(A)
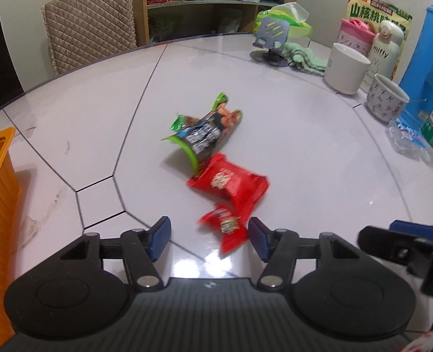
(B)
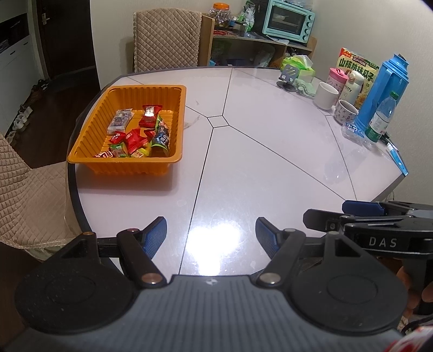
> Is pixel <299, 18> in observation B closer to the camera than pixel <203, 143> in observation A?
No
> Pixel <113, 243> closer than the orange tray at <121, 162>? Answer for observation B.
Yes
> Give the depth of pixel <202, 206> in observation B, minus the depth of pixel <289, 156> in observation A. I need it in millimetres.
124 mm
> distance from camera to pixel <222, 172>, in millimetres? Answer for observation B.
412 mm
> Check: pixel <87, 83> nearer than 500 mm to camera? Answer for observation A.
Yes
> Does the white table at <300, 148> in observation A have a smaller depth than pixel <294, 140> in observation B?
Yes
